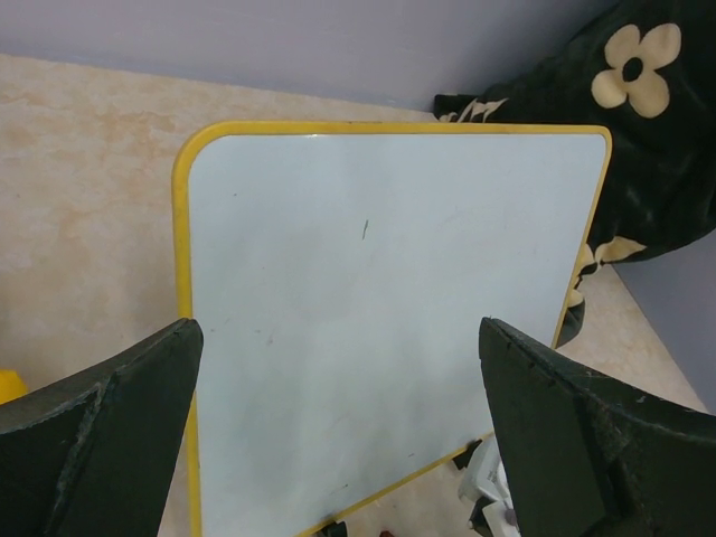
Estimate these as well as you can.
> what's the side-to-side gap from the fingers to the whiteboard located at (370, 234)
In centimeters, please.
About 1.8cm right, I think.
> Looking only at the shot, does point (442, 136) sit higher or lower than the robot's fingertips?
In the shot, point (442, 136) appears higher than the robot's fingertips.
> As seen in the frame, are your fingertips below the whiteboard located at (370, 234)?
Yes.
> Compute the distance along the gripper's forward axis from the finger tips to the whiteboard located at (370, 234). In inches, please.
It's 4.2in.
